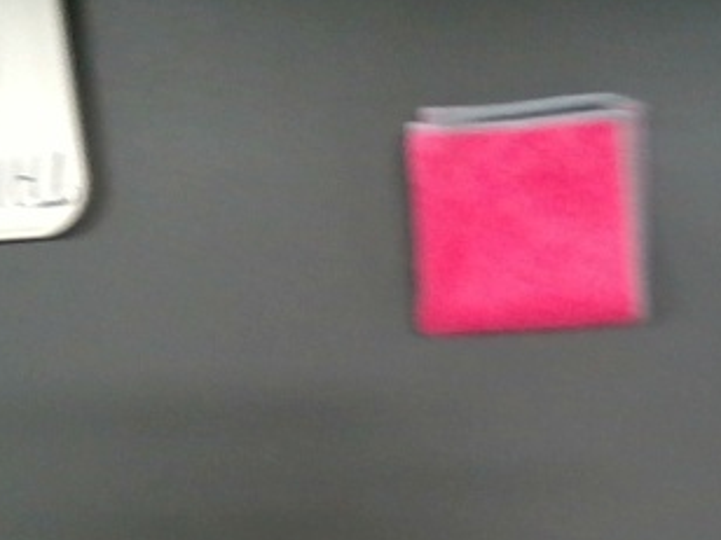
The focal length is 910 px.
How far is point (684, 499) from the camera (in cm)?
52.4
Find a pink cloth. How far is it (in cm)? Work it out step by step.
Location: (530, 239)
Edges: (521, 103), (534, 327)
Apparent span = √((534 - 521)² + (327 - 103)²) = 224 px
Physical span ≈ 12.0 cm
Depth = focal length · physical span / apparent span = 910 · 12.0 / 224 = 48.8 cm
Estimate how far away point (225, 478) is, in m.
0.557
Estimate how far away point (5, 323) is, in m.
0.553
